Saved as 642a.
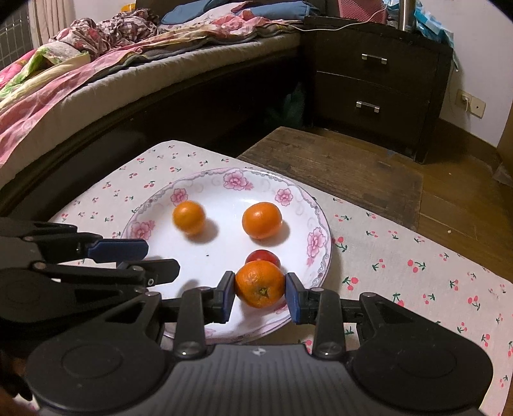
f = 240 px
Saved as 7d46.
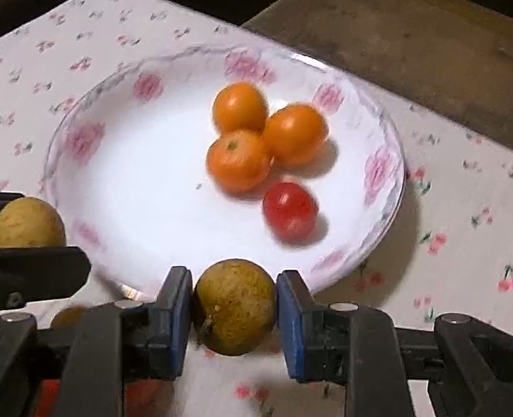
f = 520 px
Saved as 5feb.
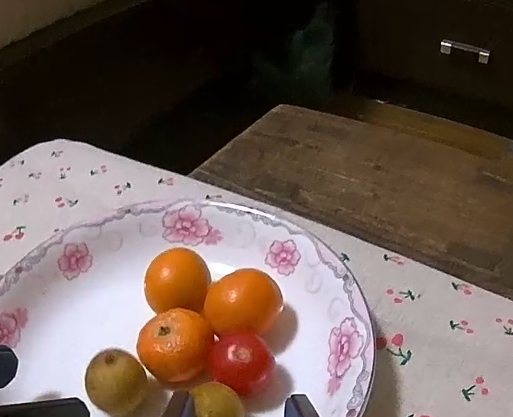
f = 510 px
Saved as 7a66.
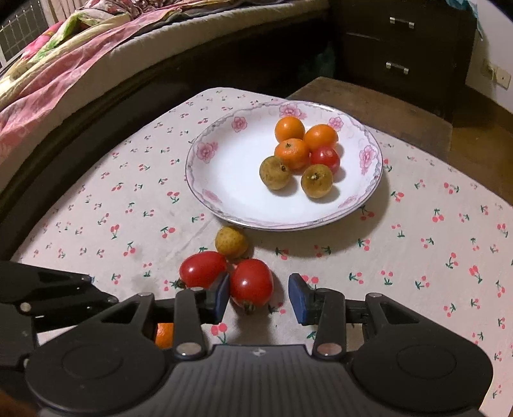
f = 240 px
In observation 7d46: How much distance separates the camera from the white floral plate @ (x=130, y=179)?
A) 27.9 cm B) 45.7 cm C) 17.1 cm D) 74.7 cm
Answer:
A
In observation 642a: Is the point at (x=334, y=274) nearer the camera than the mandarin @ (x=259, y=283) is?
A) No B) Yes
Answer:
A
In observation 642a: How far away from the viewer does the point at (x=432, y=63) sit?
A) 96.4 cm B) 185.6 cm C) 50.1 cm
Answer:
C
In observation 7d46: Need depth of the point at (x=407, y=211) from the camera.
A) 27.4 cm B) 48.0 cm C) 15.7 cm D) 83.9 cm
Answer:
A
